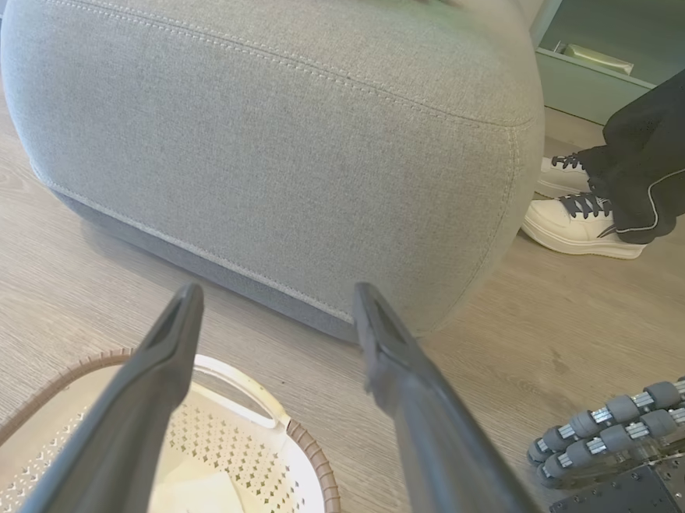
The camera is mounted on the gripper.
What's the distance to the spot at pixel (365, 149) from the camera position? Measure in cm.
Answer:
Approximately 30.1 cm.
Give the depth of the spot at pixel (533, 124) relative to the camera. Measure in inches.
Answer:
Estimated at 13.1 in.
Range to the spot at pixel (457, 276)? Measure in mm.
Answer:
Roughly 362 mm.
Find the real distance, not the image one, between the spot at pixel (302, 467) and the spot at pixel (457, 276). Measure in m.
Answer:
About 0.207 m.
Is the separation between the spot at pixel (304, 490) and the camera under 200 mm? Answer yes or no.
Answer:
no
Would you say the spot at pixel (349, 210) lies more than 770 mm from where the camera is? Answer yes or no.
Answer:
no
